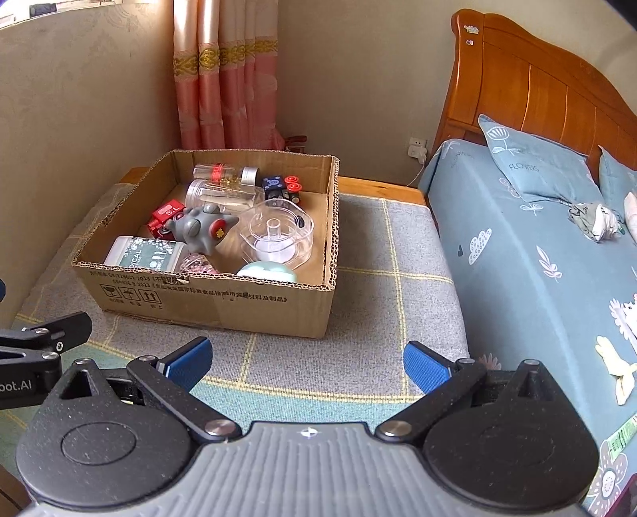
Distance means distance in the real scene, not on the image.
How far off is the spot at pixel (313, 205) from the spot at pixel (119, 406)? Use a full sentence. From the spot at pixel (119, 406) to the spot at pixel (313, 205) it is 0.385 m.
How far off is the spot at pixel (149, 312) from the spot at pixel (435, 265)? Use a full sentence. From the spot at pixel (435, 265) to the spot at pixel (149, 312) it is 0.344 m.
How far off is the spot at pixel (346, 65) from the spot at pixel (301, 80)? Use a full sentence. From the spot at pixel (301, 80) to the spot at pixel (346, 65) it is 0.206 m.
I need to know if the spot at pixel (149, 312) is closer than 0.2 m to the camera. Nope
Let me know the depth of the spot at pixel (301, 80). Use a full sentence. From the viewpoint of this photo, the spot at pixel (301, 80) is 1.145 m away.
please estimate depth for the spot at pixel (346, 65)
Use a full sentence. The distance between the lens and the spot at pixel (346, 65) is 1.092 m.
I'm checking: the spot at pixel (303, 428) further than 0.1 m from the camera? Nope
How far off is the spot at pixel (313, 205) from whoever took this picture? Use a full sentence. The spot at pixel (313, 205) appears at a camera distance of 0.420 m.
